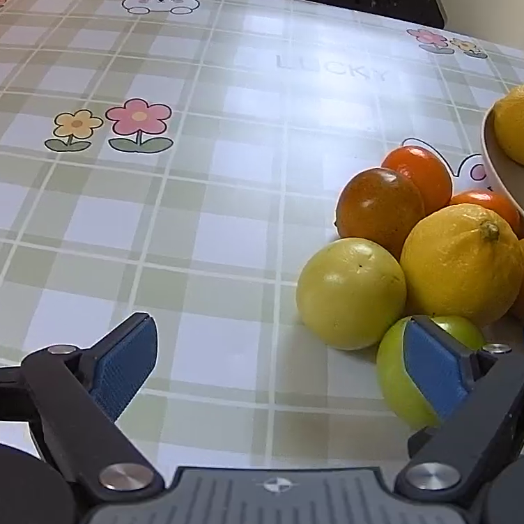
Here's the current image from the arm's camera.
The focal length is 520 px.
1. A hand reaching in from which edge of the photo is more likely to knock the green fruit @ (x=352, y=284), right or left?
right
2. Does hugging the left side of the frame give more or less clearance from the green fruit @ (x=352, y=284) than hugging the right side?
more
